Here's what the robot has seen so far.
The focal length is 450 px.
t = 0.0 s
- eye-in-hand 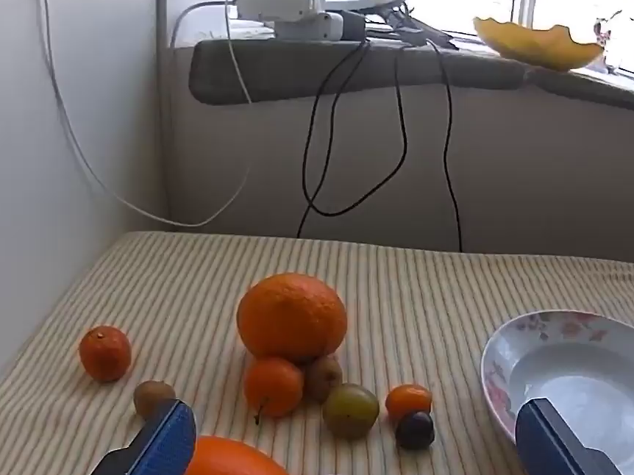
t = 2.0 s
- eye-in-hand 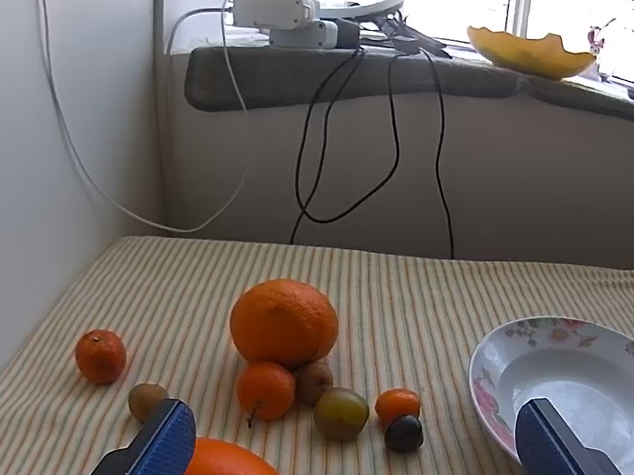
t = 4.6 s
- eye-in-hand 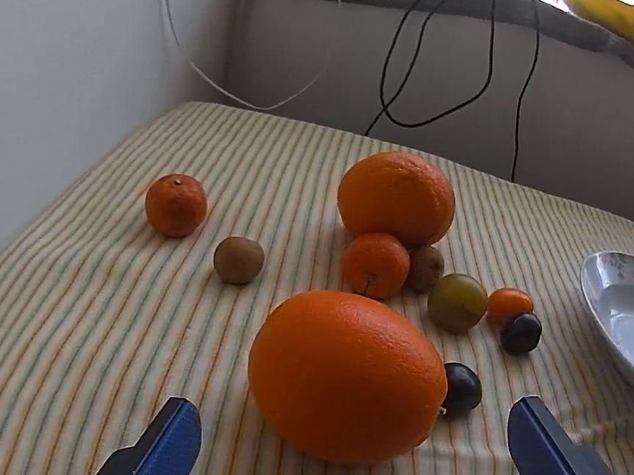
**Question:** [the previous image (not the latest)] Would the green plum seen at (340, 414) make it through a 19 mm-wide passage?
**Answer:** no

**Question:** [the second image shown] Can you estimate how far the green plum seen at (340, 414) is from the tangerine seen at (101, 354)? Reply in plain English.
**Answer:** The distance is about 168 mm.

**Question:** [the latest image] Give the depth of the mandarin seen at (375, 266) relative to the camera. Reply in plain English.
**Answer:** Roughly 244 mm from the viewpoint.

